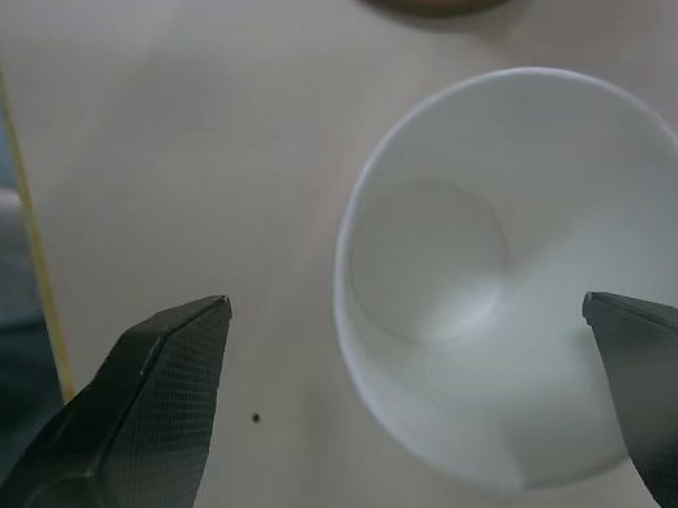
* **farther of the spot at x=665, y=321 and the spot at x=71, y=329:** the spot at x=71, y=329
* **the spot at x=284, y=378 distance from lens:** 166 millimeters
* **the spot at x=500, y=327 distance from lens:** 157 millimeters
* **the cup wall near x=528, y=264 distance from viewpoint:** 158 millimeters
